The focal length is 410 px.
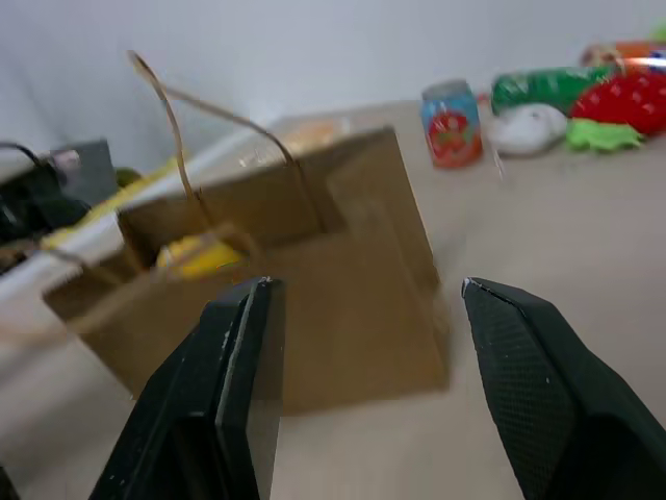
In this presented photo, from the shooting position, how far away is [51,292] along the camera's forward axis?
0.837 ft

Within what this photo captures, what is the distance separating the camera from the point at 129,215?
29.7 cm

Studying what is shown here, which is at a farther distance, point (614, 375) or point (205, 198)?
point (205, 198)

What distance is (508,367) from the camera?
79mm

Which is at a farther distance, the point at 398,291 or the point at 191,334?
the point at 398,291

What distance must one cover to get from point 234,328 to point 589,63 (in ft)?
2.099

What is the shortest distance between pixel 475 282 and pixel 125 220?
0.883 ft

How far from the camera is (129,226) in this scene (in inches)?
11.71

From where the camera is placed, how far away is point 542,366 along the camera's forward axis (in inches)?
2.60

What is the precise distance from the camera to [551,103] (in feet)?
1.527

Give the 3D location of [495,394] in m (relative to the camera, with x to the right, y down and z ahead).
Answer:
(0.035, 0.030, 0.085)

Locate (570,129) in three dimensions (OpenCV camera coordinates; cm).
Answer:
(25.7, -12.7, 42.9)

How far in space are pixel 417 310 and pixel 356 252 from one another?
4.9 centimetres

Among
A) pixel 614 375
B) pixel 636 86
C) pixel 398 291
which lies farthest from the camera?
pixel 636 86

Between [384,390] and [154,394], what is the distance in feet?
0.680

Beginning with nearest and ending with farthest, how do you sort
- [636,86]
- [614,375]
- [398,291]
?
1. [614,375]
2. [398,291]
3. [636,86]

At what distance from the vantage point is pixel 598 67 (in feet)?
1.479

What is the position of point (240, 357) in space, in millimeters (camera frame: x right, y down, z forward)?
(-14, 17, 64)

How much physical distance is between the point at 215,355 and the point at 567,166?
461mm

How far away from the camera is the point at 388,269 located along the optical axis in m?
0.206

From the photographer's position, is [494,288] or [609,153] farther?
[609,153]

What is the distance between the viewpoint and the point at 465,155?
46.7 centimetres

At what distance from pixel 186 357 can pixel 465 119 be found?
1.472 feet
